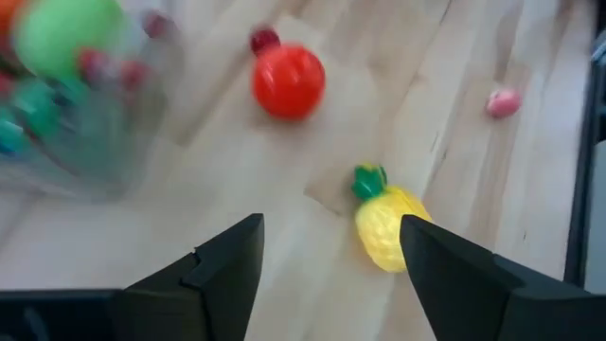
<question>Which side of the yellow pineapple is the inner side, facing the fruit at (289, 80), in the image, right or left?</question>
<answer>Left.</answer>
<question>If the image is read out row by row starting from the top, is the fruit at (289, 80) reached after the yellow pineapple?</question>
<answer>No.</answer>
<question>Of the yellow pineapple and the fruit at (289, 80), how many sit further right in the photo than the fruit at (289, 80): one or none?</question>
<answer>One.</answer>
<question>If the items were listed from top to bottom as they appear in the image, would the fruit at (289, 80) come before the yellow pineapple?</question>
<answer>Yes.</answer>
